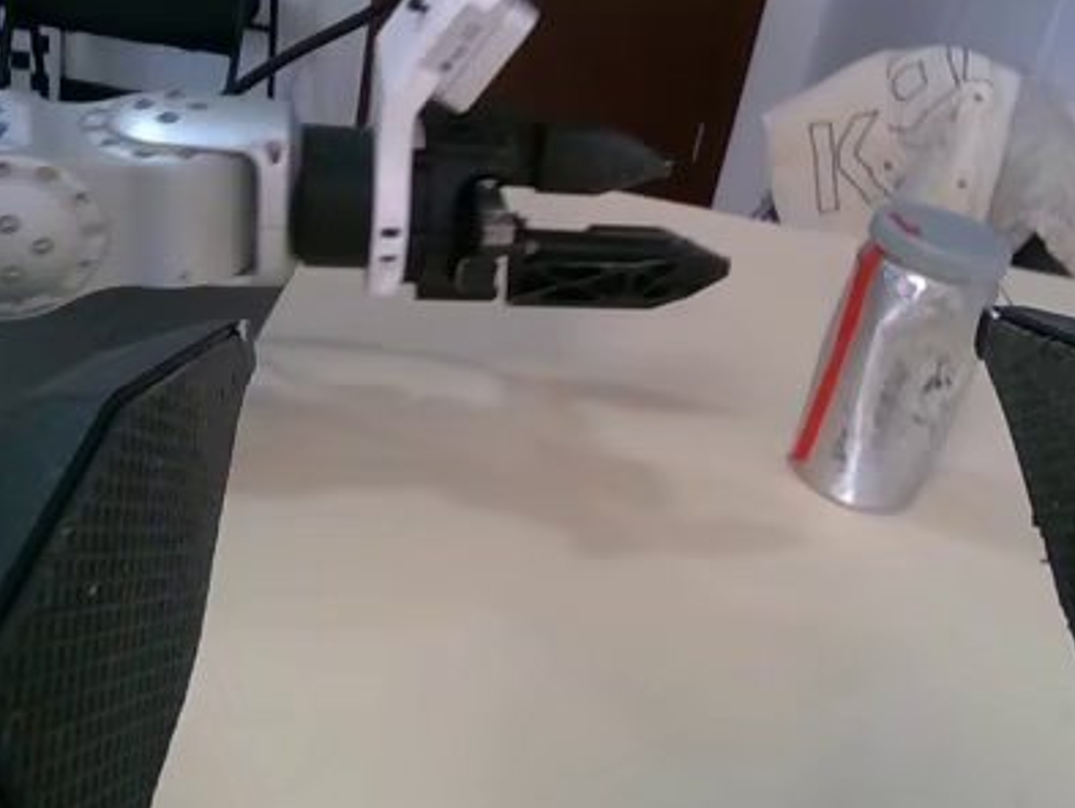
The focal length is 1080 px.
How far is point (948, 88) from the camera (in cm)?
134.4
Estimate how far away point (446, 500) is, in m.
0.359
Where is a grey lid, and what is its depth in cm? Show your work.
Position in the image: (948, 247)
Opposite edges: (872, 227), (1007, 261)
Apparent span = √((1007 - 872)² + (261 - 227)²) = 139 px
Physical span ≈ 4.7 cm
Distance = focal length × physical span / apparent span = 1080 × 4.7 / 139 = 36.5 cm
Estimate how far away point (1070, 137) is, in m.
1.192
